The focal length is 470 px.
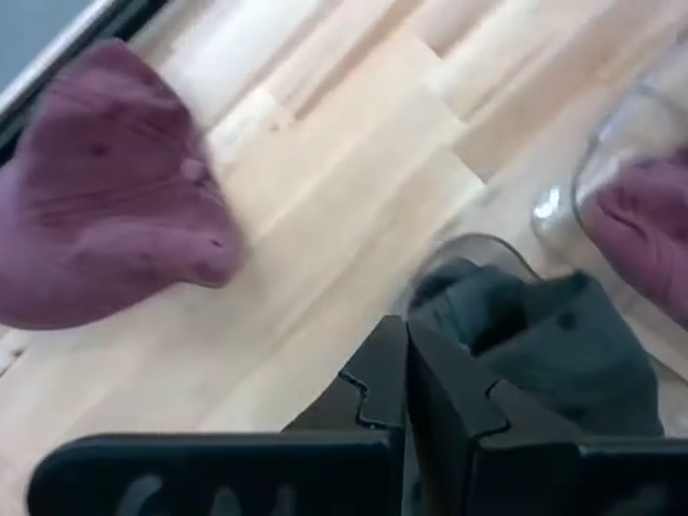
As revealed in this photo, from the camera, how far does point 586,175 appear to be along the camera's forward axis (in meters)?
0.345

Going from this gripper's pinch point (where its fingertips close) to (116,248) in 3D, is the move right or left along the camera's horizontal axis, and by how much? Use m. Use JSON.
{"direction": "left", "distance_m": 0.163}

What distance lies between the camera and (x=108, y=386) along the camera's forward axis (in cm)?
37.1

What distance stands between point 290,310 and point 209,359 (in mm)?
73

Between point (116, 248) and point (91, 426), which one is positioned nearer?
point (116, 248)

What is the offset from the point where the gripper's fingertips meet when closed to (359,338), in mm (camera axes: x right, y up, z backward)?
(-4, -42, -248)

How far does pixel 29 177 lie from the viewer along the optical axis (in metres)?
0.312

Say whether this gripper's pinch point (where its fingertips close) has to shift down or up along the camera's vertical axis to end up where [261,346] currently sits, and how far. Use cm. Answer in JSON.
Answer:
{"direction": "down", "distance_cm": 4.8}

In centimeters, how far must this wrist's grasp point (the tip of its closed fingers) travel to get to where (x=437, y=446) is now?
3.8

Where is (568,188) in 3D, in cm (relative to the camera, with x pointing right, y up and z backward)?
(17.2, 5.3, -34.6)

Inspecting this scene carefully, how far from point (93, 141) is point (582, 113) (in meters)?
0.358

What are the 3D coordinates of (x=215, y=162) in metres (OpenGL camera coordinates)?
(-0.099, 0.074, -0.368)

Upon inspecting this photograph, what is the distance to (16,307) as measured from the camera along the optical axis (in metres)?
0.340

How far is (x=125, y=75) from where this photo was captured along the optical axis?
33.3cm

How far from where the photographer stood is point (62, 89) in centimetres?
31.6

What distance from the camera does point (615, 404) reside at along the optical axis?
0.228 m

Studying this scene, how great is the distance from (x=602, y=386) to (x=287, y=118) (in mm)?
282

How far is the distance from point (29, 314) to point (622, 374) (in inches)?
15.32

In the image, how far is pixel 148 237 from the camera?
314 mm

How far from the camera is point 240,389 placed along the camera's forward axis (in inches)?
14.28

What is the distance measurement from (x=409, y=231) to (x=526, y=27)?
18.2 centimetres

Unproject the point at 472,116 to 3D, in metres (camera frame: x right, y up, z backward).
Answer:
(0.099, 0.109, -0.352)

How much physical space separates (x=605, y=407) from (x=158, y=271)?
0.924 feet

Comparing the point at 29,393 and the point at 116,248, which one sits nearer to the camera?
the point at 116,248
